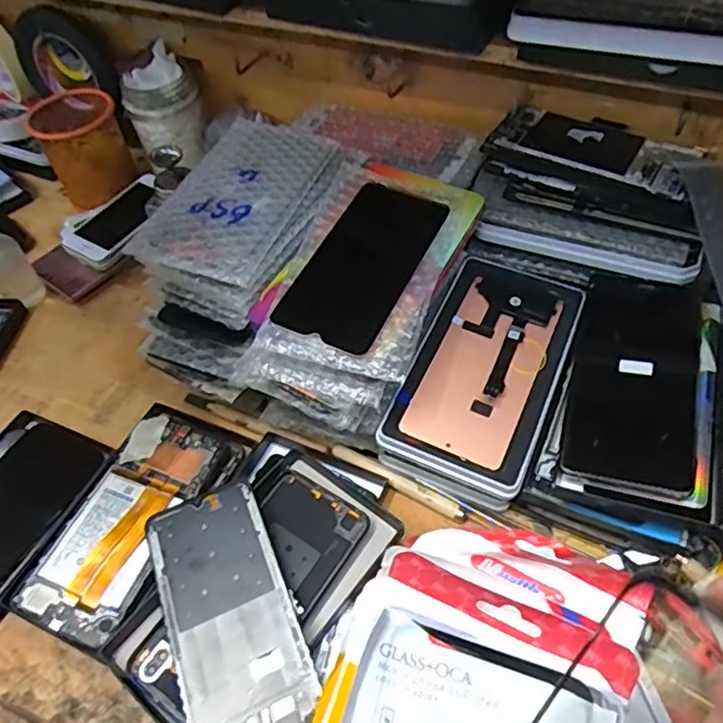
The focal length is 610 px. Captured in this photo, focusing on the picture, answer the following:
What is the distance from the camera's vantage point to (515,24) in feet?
1.26

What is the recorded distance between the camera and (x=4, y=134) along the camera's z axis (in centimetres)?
70.0

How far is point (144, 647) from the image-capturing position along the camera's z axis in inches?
14.42

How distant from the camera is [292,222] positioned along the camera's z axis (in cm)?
43.3

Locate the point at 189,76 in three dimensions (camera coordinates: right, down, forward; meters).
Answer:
(-0.164, -0.272, 0.582)

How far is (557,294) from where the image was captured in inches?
18.56

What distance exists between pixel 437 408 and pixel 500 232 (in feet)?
0.53

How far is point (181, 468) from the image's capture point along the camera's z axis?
1.478 ft

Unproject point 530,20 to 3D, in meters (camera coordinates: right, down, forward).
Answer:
(0.105, -0.212, 0.380)

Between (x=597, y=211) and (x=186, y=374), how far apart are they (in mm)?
325

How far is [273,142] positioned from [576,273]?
0.26m

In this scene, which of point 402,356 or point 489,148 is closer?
point 402,356

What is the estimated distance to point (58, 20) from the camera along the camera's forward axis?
0.59m

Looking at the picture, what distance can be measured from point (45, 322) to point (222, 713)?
39.3 cm

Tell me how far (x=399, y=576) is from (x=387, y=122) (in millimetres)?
418

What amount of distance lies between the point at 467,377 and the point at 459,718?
246 mm

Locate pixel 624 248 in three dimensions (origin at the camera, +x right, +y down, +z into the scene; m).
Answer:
(0.197, -0.085, 0.457)

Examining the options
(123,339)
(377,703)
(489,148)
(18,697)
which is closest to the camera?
(377,703)

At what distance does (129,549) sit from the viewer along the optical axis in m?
0.41

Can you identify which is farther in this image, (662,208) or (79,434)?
(79,434)

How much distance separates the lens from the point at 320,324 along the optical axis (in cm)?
39.2

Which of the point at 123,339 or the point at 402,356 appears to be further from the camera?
the point at 123,339

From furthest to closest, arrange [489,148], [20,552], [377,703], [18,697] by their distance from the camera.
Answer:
[489,148] > [20,552] > [18,697] > [377,703]
